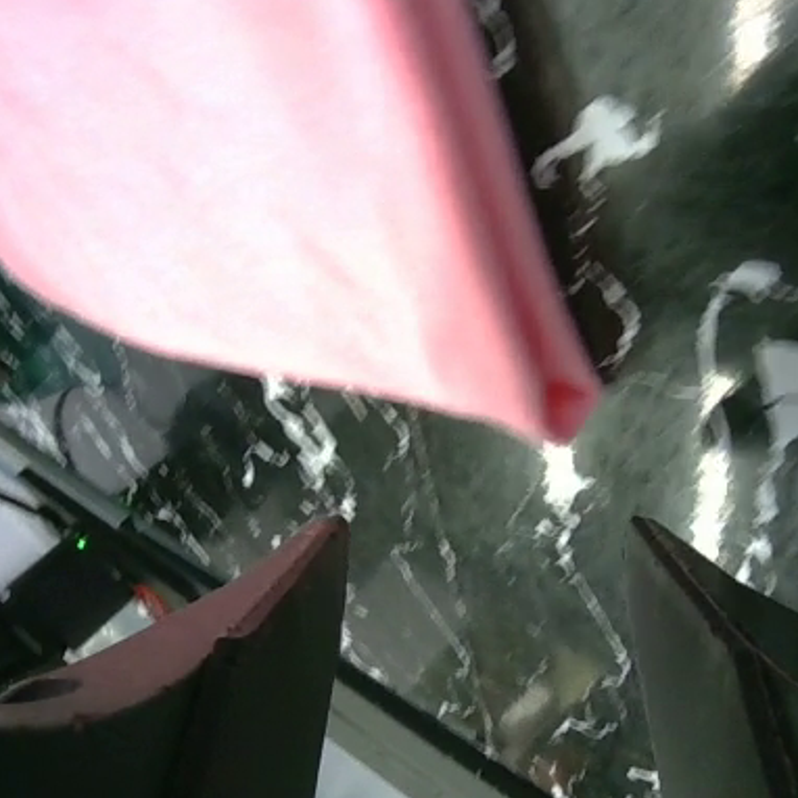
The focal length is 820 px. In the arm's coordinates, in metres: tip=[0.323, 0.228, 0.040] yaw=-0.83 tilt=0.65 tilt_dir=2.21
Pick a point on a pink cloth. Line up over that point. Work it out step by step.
Pink cloth: at (222, 132)
Where the gripper would land: (578, 432)
Offset right in the picture ~ -0.076 m
Offset up in the picture ~ 0.047 m
Picture right, in the arm's axes = (cos(yaw), sin(yaw)) = (cos(-0.83), sin(-0.83)) = (0.675, -0.738)
Picture up, in the arm's axes = (-sin(yaw), cos(yaw)) = (0.738, 0.675)
Move = offset right * picture right + offset up * picture up = -0.076 * (0.675, -0.738) + 0.047 * (0.738, 0.675) = (-0.017, 0.088) m
New position = tip + move = (0.323, 0.228) + (-0.017, 0.088) = (0.306, 0.316) m
Distance to move = sqrt((-0.017)**2 + 0.088**2) = 0.090 m
Lined up before the move (within 0.02 m)? 0.090 >= 0.02, so no
